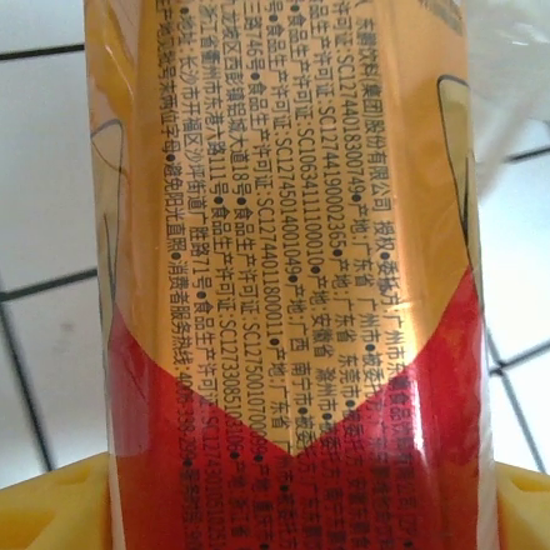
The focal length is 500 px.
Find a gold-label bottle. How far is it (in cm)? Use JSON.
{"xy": [286, 314], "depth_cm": 6.3}
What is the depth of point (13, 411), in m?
0.180
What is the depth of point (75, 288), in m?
0.195
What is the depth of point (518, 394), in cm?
24.2
